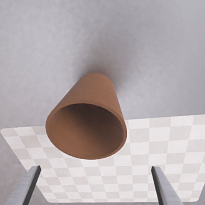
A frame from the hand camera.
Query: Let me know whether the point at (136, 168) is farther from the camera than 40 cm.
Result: No
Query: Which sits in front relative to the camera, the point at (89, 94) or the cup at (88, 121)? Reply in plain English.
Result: Pretty sure it's the point at (89, 94).
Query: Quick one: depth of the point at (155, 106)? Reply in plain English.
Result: Looks like 21.7 cm.
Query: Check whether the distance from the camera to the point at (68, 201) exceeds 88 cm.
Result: No
